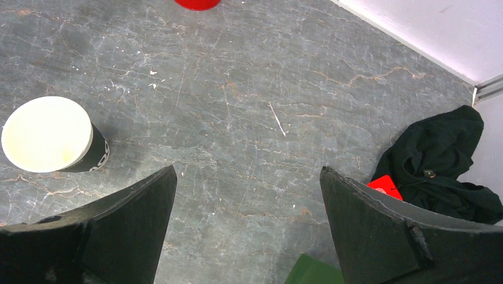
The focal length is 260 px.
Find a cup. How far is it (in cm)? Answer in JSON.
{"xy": [53, 141], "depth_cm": 28.7}
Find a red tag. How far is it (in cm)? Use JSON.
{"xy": [383, 184], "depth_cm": 43.5}
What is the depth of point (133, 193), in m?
0.100
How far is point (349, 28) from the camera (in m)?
0.545
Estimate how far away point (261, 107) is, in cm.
46.2
